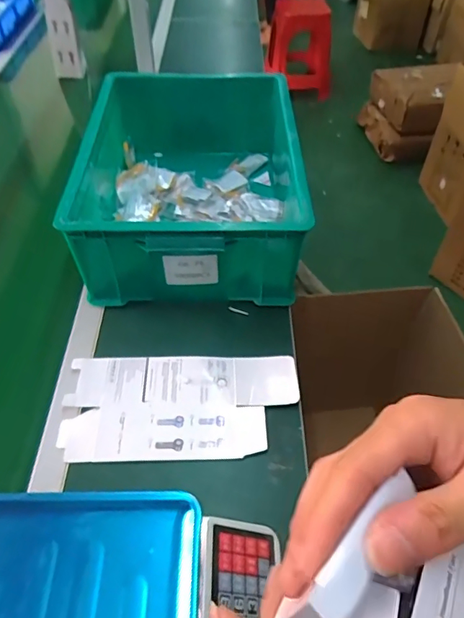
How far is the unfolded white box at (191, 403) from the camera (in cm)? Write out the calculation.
Opposite edges: (63, 406), (298, 402)
Physical span ≈ 31.9 cm
Span in the image = √((298 - 63)² + (406 - 402)²) = 235 px
Focal length ≈ 470 px
Distance = focal length · physical span / span in the image = 470 · 31.9 / 235 = 63.8 cm
